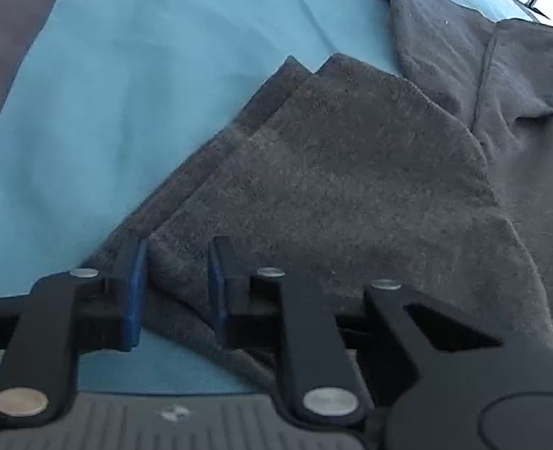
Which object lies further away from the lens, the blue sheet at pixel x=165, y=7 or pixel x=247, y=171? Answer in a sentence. That would be the blue sheet at pixel x=165, y=7.
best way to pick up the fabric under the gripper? Pinch a folded edge gently.
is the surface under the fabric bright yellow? No, the surface under it is light blue.
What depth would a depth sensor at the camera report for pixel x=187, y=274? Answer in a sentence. The depth is 0.155 metres.
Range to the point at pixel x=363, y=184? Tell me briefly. 0.205 metres, roughly.
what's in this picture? A black gripper is over dark grey fabric, part of it folded, lying on a light blue cloth-like surface.
